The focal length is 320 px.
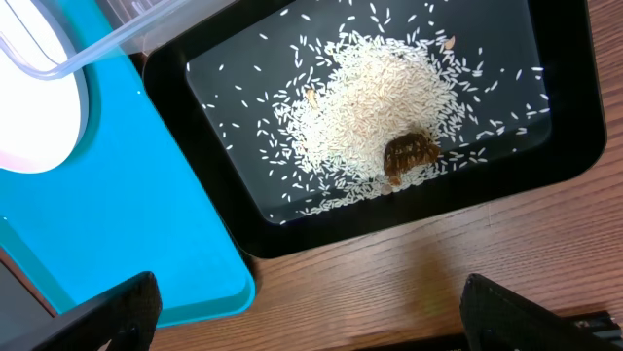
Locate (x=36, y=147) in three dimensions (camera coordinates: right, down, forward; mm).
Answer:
(-272, -26, 313)

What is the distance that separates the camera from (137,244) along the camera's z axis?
1.169ft

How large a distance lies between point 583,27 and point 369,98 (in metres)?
0.126

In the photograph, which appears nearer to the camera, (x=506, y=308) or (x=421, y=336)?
(x=506, y=308)

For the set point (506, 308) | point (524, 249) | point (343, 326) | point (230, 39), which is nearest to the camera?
point (506, 308)

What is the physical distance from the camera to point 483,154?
0.792 ft

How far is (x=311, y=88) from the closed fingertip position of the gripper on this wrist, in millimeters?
181

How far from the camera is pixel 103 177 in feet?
1.069

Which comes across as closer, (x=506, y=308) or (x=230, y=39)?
(x=506, y=308)

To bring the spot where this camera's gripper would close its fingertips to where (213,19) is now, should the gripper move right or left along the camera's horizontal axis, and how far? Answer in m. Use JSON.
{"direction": "left", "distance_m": 0.065}

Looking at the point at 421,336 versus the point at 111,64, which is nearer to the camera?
the point at 111,64

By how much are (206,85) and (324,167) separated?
0.392 feet

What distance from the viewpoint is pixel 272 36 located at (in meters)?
0.235

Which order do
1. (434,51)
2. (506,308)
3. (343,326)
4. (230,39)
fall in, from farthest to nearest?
(343,326)
(230,39)
(434,51)
(506,308)

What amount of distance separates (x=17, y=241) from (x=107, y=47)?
0.379 metres

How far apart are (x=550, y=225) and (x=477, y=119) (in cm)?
11.3

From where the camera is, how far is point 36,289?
43.5 cm

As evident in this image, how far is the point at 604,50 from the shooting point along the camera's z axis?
0.665 feet

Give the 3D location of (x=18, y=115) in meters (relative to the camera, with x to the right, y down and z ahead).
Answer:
(-0.282, -0.057, 0.305)

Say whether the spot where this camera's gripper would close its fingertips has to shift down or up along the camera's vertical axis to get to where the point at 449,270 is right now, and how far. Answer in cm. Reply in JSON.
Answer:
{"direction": "down", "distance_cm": 5.4}

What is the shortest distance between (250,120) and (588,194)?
27.2cm

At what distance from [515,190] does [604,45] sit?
0.350 feet

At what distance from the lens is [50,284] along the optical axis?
408 mm

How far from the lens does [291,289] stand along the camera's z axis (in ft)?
1.117

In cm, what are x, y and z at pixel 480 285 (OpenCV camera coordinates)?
(4.7, 3.0, 8.5)

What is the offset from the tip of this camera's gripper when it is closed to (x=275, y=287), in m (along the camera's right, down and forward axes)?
(-0.036, 0.088, 0.249)

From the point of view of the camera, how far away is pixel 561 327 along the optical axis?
6.2cm
